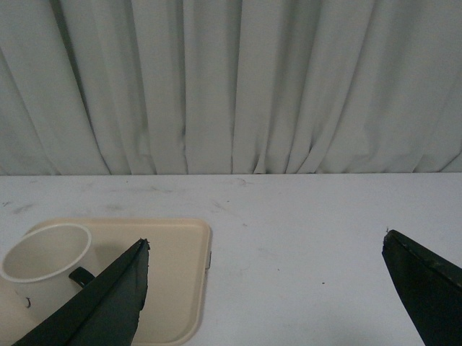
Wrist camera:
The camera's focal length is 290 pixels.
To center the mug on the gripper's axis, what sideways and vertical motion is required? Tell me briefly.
Adjust 0.181 m left and 0.167 m down.
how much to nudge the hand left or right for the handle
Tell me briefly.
Close to 0.165 m left.
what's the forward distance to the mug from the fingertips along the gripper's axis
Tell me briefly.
That'd be 0.125 m.
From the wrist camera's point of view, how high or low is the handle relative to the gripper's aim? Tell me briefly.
A correction of 0.169 m down.
